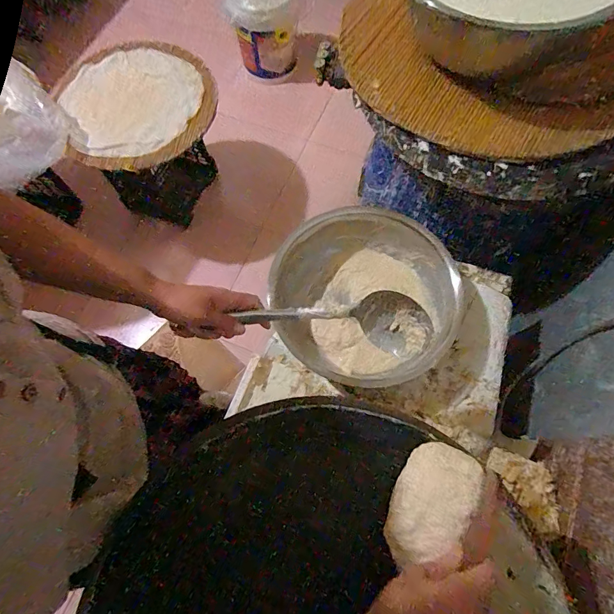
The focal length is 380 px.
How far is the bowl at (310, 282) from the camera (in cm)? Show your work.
Edges: (267, 297), (463, 297)
True span ~ 42.8 cm
Span in pixels = 463 - 267 = 196 px
Depth = focal length * true span / span in pixels = 380 * 42.8 / 196 = 83.0 cm
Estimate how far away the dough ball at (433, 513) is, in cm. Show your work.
Edges: (454, 447), (399, 570)
True span ~ 15.2 cm
Span in pixels = sqrt((454 - 399)**2 + (570 - 447)**2) = 135 px
Depth = focal length * true span / span in pixels = 380 * 15.2 / 135 = 42.8 cm
